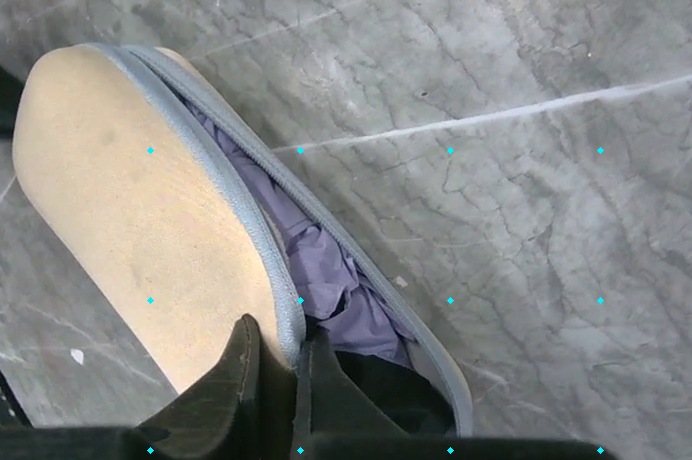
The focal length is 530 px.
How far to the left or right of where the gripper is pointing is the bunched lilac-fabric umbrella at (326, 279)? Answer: Right 1 centimeter.
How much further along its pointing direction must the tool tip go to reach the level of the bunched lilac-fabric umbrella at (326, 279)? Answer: Approximately 2 centimeters.
